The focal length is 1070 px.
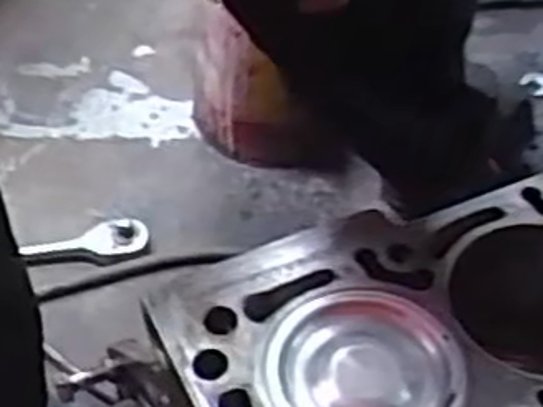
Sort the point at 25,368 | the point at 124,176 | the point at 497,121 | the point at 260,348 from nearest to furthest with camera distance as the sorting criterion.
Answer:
the point at 260,348 < the point at 25,368 < the point at 497,121 < the point at 124,176

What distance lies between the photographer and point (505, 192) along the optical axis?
0.535 metres

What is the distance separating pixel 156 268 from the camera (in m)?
1.015

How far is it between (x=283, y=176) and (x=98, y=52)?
0.960 feet

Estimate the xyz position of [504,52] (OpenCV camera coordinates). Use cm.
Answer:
(26.9, -17.5, 125.9)

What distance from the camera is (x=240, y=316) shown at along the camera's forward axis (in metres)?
0.482

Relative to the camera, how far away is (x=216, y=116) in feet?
3.659

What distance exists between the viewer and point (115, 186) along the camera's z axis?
1105 millimetres

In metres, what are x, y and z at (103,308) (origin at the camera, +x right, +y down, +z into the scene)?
(-0.160, 0.100, 1.008)

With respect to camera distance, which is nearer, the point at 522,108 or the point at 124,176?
the point at 522,108

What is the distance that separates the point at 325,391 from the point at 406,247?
0.282ft

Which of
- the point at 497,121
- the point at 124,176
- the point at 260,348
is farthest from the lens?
the point at 124,176

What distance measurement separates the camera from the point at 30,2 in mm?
1312

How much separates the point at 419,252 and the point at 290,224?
557mm

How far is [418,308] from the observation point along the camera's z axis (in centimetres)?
47.9

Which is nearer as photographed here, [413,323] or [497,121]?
[413,323]

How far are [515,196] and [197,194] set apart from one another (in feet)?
1.975

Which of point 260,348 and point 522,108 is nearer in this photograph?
point 260,348

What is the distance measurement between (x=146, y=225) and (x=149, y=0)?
0.371 metres

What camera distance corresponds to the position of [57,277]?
3.381 ft

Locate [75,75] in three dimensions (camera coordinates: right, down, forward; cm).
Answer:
(-22.7, -14.9, 122.7)

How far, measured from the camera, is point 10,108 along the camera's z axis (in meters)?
1.186

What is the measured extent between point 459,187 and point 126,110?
403mm
